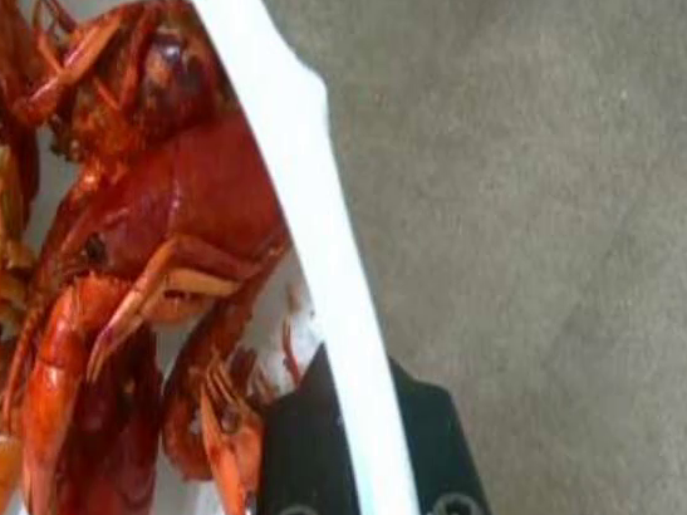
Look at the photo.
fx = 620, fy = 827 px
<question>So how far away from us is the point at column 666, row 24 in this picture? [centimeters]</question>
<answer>66.5 cm</answer>
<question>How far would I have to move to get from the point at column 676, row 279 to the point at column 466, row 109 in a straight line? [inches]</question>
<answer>9.9 in</answer>
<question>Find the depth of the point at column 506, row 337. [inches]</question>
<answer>27.3 in</answer>
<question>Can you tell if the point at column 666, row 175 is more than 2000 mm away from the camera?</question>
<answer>no</answer>
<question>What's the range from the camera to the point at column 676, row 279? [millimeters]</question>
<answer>648 mm</answer>
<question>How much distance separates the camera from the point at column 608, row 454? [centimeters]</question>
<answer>65.2 cm</answer>
